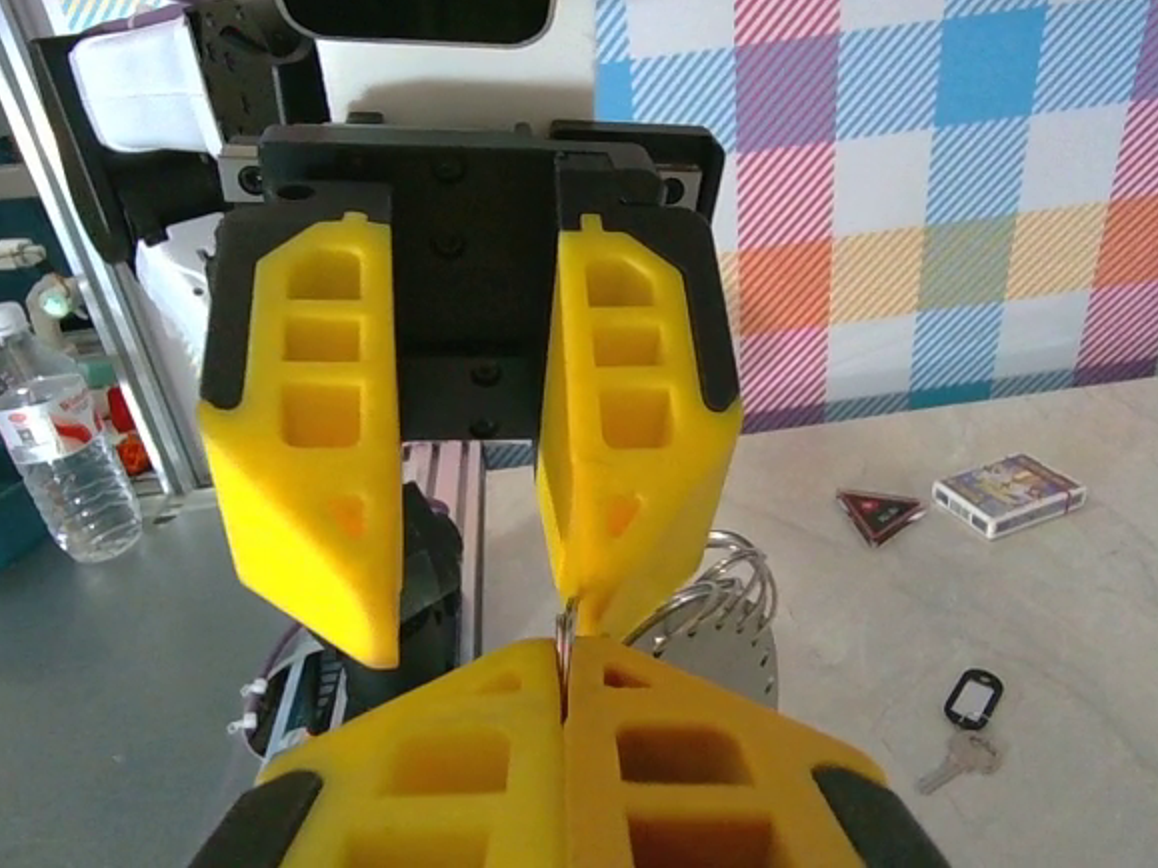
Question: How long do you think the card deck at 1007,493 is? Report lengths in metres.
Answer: 0.091 m.

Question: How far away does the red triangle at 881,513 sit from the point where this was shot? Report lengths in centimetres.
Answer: 60.5 cm, roughly.

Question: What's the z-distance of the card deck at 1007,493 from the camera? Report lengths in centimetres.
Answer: Around 58.7 cm.

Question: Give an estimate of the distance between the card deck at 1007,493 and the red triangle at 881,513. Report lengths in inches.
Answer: Just about 3.6 in.

